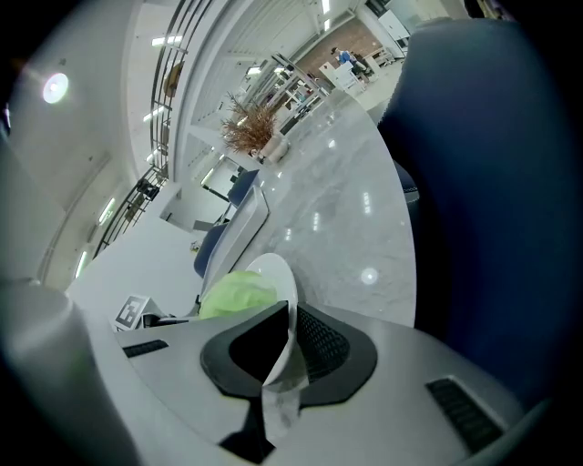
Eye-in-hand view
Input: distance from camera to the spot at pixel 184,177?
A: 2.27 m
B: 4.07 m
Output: B: 4.07 m
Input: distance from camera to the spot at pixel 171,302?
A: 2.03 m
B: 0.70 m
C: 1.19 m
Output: A: 2.03 m
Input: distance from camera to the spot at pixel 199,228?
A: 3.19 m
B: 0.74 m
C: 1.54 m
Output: C: 1.54 m
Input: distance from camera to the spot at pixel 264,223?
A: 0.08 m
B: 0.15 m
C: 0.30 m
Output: C: 0.30 m
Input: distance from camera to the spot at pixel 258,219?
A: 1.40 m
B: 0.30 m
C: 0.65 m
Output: B: 0.30 m
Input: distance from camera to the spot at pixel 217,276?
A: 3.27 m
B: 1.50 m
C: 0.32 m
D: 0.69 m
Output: C: 0.32 m
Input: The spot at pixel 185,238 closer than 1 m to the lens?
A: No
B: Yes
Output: A: No
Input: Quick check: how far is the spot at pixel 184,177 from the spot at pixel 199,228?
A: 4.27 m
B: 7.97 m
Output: A: 4.27 m
